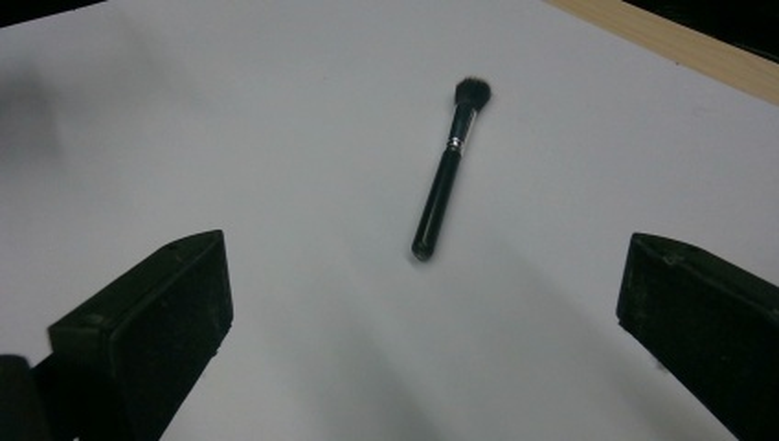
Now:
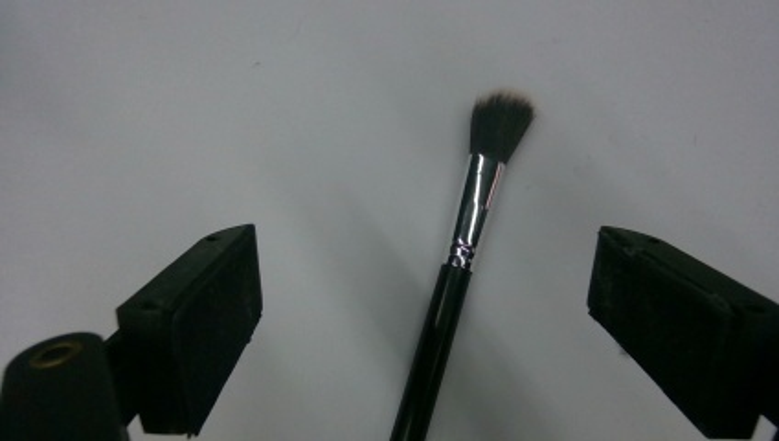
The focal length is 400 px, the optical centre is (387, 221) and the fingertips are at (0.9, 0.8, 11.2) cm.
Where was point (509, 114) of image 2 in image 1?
[477, 86]
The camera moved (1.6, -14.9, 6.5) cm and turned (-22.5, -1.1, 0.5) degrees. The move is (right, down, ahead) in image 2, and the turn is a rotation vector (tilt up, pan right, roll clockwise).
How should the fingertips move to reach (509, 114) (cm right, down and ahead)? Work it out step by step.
Match in image 1: (477, 86)
Lens distortion: small
With the camera's turn undone = (477, 86) rotated by (22.5, 1.1, -0.5) degrees = (507, -131)
Parallax in y = -131 - 114 = -245 px
Pixels from centre = -131 - 221 = -352 px
Depth = (focal length * move down - pixels from centre * move ahead) / parallax = (400 * (-14.9) - (-352) * 6.5) / (-245) = (-5960 - (-2288)) / (-245) = -3672 / (-245) = 15.0 cm
Right of the camera = (x - centre x) * depth / focal length = (509 - 387) * 15.0 / 400 = 4.6 cm
Down from the camera = (y - centre y) * depth / focal length = (114 - 221) * 15.0 / 400 = -4.0 cm
Offset = (right, down, depth) - fingertips = (4.6, -4.0, 15.0) - (0.9, 0.8, 11.2) = (3.7, -4.8, 3.8) cm
Is that point where the fingertips would close? no
